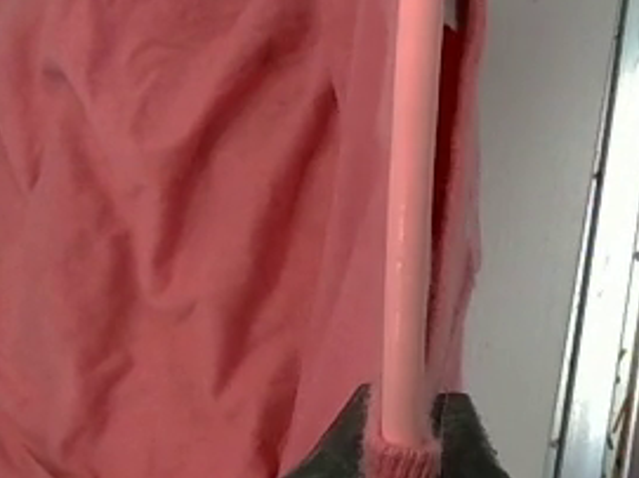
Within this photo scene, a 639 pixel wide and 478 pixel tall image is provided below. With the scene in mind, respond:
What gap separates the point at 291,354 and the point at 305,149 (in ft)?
0.311

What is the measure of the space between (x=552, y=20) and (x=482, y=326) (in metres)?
0.155

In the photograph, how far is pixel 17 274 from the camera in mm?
456

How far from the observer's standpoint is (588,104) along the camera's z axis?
17.41 inches

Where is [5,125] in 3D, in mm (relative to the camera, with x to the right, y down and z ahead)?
(-142, -51, 453)

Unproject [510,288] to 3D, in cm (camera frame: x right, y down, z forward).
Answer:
(9.1, 2.4, 43.5)

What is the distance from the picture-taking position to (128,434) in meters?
0.445

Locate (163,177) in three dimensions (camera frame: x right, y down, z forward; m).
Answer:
(-0.069, -0.027, 0.440)

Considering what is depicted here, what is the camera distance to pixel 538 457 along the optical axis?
42.1 centimetres

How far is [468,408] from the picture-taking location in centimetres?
13.2

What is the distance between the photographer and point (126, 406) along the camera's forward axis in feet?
1.470

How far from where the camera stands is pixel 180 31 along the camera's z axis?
17.90 inches

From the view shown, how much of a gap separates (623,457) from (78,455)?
10.15 inches

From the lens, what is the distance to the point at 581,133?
441 mm

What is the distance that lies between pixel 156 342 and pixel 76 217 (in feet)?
0.225

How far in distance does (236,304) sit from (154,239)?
0.168 feet

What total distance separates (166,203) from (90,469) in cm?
13.1

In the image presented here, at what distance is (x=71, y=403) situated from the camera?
454 mm
